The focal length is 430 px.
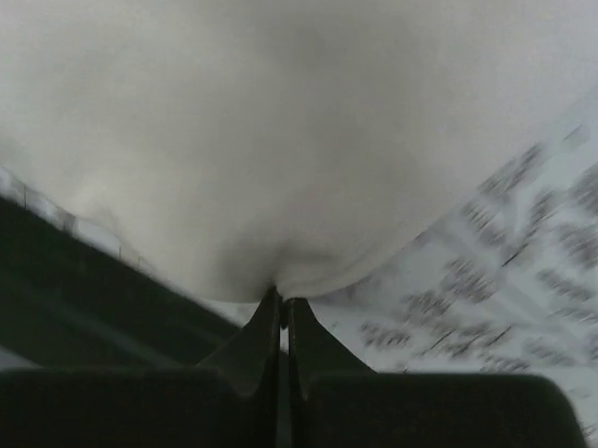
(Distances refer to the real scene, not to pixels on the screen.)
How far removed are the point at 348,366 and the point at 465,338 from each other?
3.25 inches

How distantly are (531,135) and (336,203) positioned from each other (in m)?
0.050

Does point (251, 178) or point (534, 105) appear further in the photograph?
point (251, 178)

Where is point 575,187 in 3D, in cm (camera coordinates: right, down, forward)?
(6.8, -0.9, 10.6)

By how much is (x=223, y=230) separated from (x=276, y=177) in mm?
26

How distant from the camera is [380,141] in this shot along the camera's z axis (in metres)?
0.108

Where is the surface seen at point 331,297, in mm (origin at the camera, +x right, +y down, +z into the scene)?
(11, 26, 149)

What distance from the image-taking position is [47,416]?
3.1cm

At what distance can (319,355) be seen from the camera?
3.39 inches

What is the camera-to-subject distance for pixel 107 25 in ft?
0.337

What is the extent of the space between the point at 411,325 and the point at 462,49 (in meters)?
0.093

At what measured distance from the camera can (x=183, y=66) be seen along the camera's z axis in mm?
107

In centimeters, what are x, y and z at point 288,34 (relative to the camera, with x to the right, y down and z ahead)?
(-0.2, -4.3, 9.8)

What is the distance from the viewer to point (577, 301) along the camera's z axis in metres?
0.126

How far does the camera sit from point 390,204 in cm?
11.7

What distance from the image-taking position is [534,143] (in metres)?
0.102

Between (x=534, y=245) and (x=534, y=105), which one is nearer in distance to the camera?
(x=534, y=105)

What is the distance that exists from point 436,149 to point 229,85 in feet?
0.176

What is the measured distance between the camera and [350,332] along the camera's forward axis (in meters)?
0.159

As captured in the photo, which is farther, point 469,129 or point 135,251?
point 135,251

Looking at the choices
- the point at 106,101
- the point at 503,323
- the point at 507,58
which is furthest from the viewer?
the point at 503,323

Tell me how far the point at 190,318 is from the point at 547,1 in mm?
150

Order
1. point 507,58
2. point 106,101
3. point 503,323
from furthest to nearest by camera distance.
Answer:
point 503,323 → point 106,101 → point 507,58
